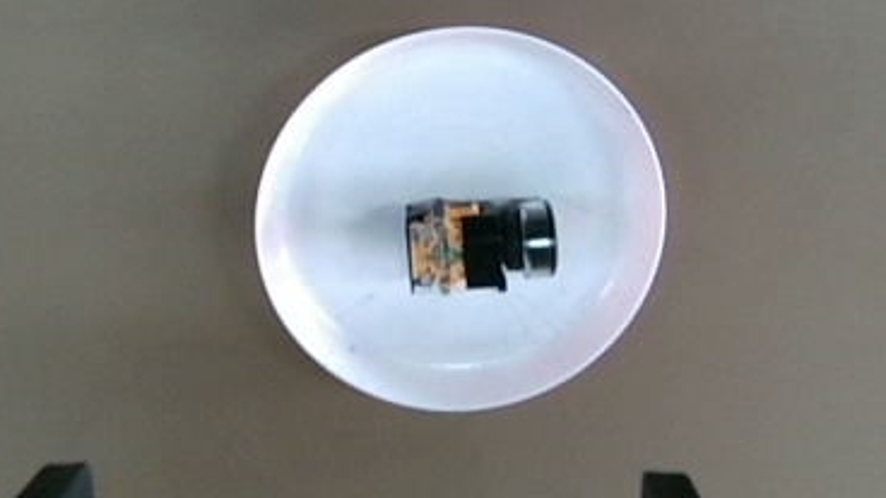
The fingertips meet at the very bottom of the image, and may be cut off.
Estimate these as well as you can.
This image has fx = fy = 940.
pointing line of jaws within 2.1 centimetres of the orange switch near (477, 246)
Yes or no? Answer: No.
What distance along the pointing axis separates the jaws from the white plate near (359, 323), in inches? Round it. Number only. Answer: 11
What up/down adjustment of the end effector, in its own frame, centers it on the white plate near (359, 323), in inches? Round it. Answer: down: 2
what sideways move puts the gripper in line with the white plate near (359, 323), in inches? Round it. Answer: left: 1
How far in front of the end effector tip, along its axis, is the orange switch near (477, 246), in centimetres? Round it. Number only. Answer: 24
